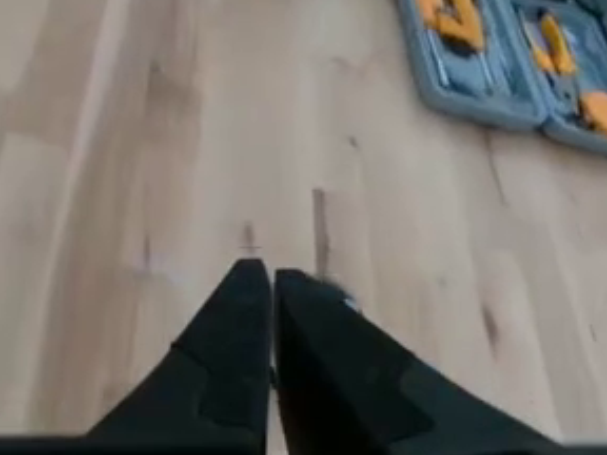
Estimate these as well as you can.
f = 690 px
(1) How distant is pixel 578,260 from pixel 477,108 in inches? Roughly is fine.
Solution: about 6 inches
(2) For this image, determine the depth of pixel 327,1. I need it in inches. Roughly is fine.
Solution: about 26 inches
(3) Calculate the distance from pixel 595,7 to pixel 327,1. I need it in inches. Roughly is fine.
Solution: about 14 inches
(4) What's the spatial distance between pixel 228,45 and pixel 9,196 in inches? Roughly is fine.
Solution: about 9 inches
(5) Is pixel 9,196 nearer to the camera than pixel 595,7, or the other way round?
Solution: pixel 9,196
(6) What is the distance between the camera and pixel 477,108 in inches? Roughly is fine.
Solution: about 25 inches
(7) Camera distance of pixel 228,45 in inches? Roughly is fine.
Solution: about 22 inches
